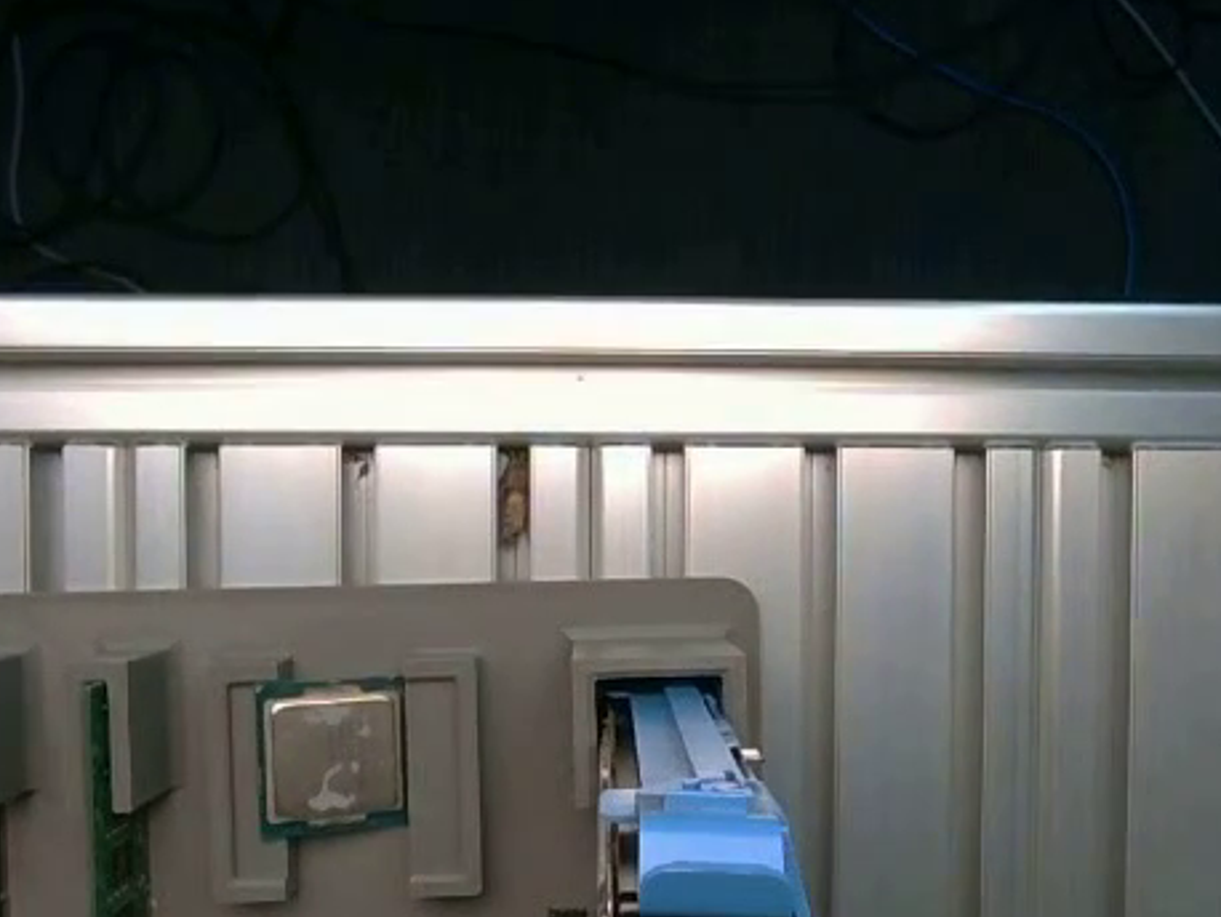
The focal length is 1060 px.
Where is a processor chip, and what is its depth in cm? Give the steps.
Location: (329, 734)
Edge pixels: (329, 686), (335, 830)
Size in the image = sqrt((335 - 329)^2 + (830 - 686)^2) = 144 px
True size: about 3.6 cm
Depth = focal length * true size / size in the image = 1060 * 3.6 / 144 = 26.5 cm
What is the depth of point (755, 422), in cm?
27.6
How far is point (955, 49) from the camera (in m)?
1.10
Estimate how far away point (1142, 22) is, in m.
1.11
